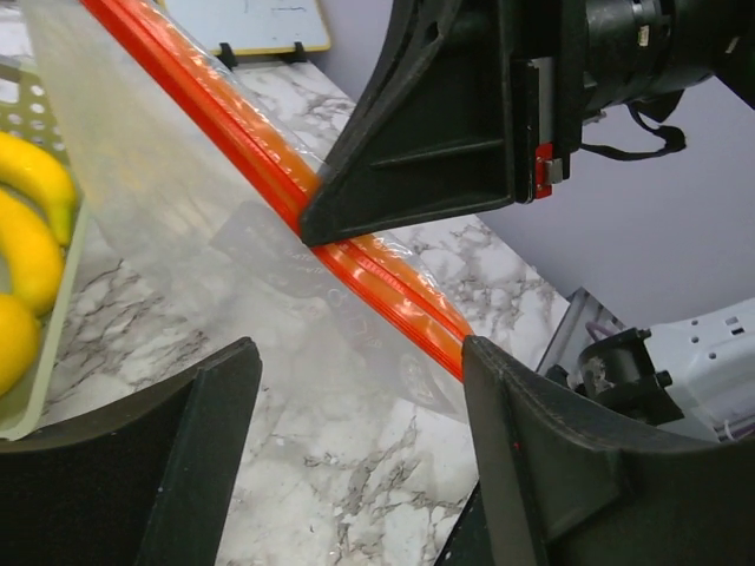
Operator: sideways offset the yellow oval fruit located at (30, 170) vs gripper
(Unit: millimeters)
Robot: Left: 257 mm.
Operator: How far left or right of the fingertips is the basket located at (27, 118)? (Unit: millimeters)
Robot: Left: 270 mm.
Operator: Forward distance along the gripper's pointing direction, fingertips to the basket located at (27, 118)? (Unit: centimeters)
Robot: ~25.6 cm.
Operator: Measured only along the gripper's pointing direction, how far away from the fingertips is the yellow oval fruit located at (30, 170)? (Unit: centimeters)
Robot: ~21.2 cm.
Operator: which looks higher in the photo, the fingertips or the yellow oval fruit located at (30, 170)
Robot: The yellow oval fruit located at (30, 170).
